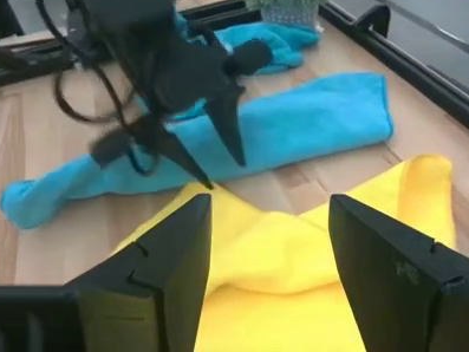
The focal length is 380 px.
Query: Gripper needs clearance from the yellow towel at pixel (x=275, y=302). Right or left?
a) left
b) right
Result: a
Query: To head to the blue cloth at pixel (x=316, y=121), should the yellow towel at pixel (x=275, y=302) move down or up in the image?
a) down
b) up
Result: b
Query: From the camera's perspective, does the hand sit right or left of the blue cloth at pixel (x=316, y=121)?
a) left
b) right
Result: a
